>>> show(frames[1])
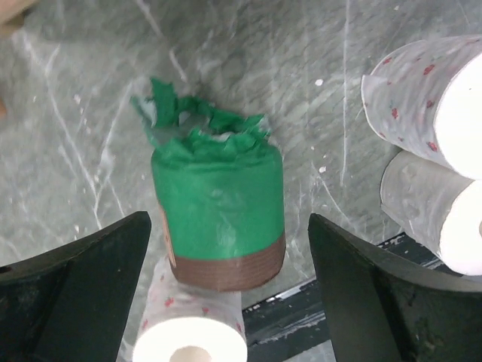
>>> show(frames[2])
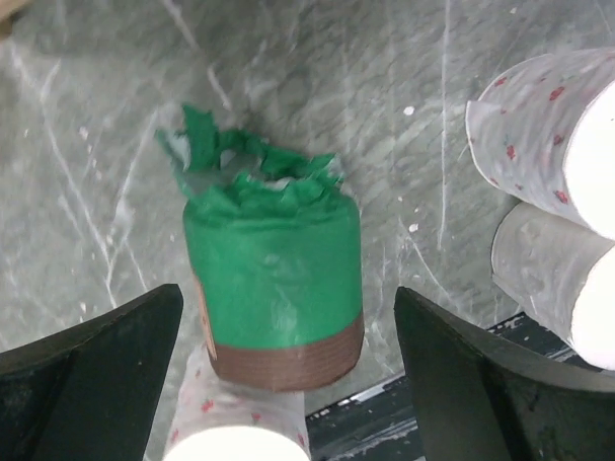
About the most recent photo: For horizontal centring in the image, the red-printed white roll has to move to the left.
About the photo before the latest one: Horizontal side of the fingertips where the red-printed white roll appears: right
